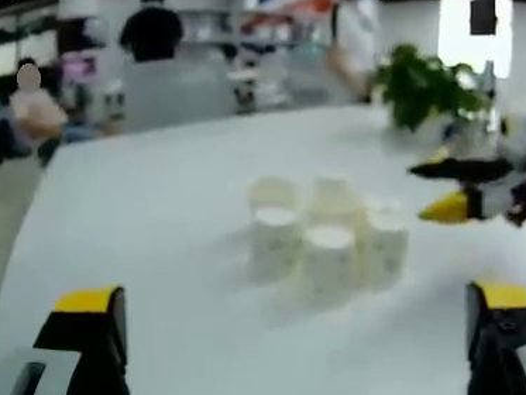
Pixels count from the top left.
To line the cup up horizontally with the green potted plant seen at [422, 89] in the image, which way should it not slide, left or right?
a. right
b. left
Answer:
b. left
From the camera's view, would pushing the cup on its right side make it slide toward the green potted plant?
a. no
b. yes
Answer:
a. no
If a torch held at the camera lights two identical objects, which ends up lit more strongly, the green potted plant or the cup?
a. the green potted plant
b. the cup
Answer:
b. the cup
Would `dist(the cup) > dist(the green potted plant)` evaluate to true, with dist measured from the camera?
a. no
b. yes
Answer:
a. no
